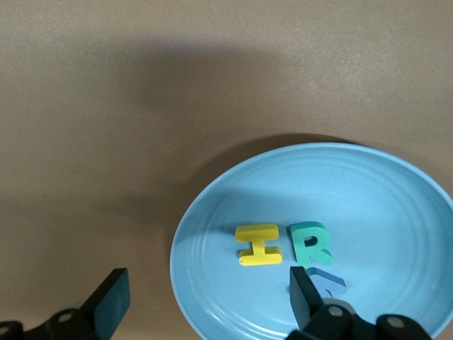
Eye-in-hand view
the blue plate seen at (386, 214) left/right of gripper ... Right.
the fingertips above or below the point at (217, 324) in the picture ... Above.
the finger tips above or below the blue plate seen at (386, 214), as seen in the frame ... Below.
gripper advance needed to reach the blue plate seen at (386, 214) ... 25 mm.
